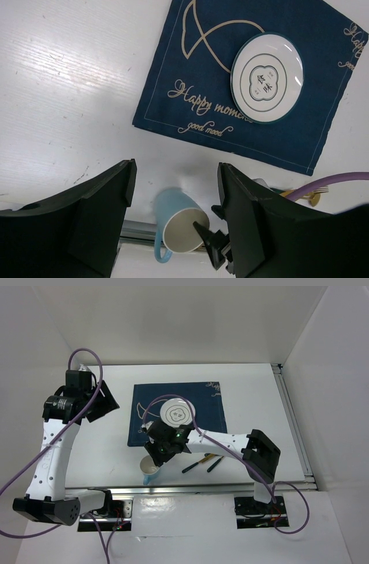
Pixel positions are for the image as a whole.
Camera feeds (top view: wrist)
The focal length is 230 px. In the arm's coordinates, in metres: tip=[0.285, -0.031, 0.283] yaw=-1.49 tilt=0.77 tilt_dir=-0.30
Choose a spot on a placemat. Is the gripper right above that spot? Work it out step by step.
Placemat: pixel (173, 76)
Where the gripper would land: (129, 124)
Gap right in the picture: about 0.079 m
Gap up in the picture: about 0.085 m
Picture right, in the arm's axes = (cos(yaw), sin(yaw)) = (cos(-1.49), sin(-1.49)) = (0.081, -0.997)
Picture up, in the arm's axes = (-sin(yaw), cos(yaw)) = (0.997, 0.081)
Move = gap right * picture right + gap up * picture up = 0.079 * (0.081, -0.997) + 0.085 * (0.997, 0.081) = (0.091, -0.072) m
Target = tip + move = (0.285, -0.031) + (0.091, -0.072) = (0.376, -0.103) m
Distance to move = sqrt(0.091^2 + (-0.072)^2) = 0.116 m
Lined up (within 0.02 m)? 0.116 >= 0.02, so no
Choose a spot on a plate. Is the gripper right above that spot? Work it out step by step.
Plate: pixel (267, 77)
Where the gripper would land: (129, 124)
Gap right in the picture: about 0.281 m
Gap up in the picture: about 0.089 m
Picture right, in the arm's axes = (cos(yaw), sin(yaw)) = (cos(-1.49), sin(-1.49)) = (0.081, -0.997)
Picture up, in the arm's axes = (-sin(yaw), cos(yaw)) = (0.997, 0.081)
Move = gap right * picture right + gap up * picture up = 0.281 * (0.081, -0.997) + 0.089 * (0.997, 0.081) = (0.111, -0.273) m
Target = tip + move = (0.285, -0.031) + (0.111, -0.273) = (0.396, -0.304) m
Distance to move = sqrt(0.111^2 + (-0.273)^2) = 0.295 m
Lined up (within 0.02 m)? 0.295 >= 0.02, so no
